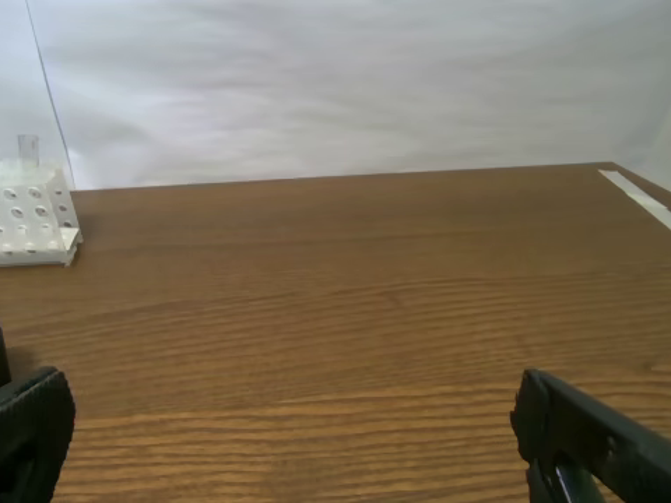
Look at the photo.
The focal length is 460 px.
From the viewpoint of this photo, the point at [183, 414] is 30 centimeters away.
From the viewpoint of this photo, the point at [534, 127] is 67 centimeters away.
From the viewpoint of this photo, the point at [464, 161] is 68 centimeters away.
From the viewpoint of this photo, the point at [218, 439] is 28 centimeters away.
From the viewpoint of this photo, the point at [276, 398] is 31 centimeters away.
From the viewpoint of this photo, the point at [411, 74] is 59 centimeters away.
